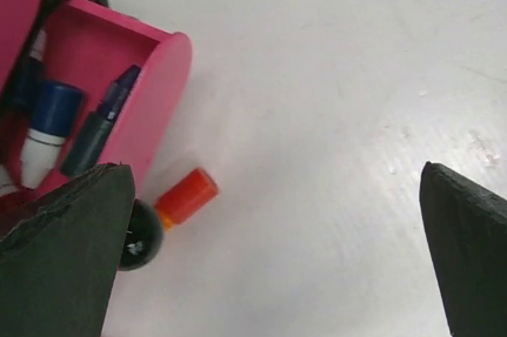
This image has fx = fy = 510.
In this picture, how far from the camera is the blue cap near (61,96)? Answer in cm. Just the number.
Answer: 23.4
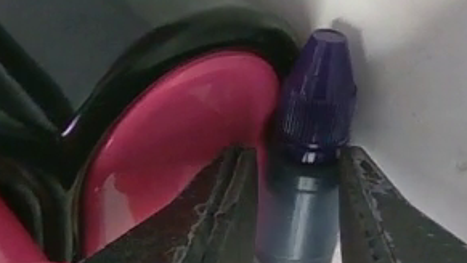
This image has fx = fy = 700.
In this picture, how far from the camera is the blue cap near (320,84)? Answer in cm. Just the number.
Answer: 14.4
